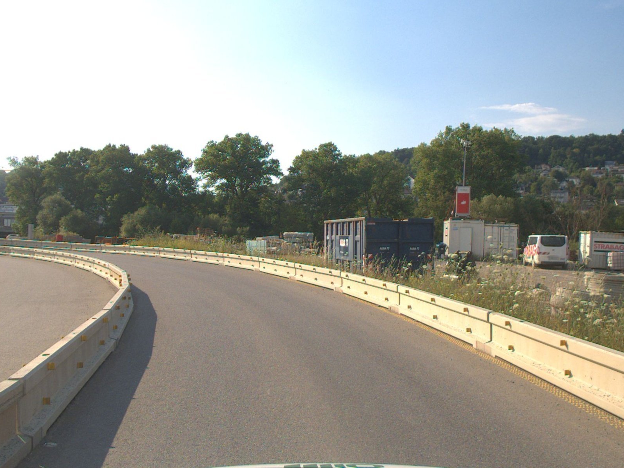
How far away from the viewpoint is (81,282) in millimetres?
18965

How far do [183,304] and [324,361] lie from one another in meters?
6.44

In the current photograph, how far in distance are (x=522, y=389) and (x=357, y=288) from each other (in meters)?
8.75

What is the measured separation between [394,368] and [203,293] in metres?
9.34

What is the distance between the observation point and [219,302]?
13869 mm

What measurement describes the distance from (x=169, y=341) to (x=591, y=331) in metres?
5.50

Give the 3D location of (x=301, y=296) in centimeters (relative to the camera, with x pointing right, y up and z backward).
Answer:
(-24, -141, -1477)

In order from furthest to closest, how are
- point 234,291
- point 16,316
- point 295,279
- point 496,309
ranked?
point 295,279 > point 234,291 > point 16,316 > point 496,309

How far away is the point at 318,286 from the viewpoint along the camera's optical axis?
57.4ft

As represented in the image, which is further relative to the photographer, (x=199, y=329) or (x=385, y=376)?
(x=199, y=329)

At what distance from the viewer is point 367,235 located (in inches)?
855

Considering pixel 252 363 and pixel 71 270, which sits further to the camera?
pixel 71 270

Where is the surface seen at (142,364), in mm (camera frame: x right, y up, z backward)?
(-1985, -1461, -7340)

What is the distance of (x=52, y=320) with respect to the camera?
441 inches

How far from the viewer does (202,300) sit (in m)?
14.2

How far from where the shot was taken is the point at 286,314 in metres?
11.7

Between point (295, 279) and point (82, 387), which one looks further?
point (295, 279)

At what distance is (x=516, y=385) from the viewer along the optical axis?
635cm

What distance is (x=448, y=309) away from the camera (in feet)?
32.1

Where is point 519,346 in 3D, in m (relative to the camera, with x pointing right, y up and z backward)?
(2.45, -1.26, -7.50)

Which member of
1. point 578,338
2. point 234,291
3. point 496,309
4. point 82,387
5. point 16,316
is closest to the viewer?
point 82,387

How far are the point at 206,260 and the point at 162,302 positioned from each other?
1516cm

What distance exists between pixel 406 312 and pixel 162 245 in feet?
83.9
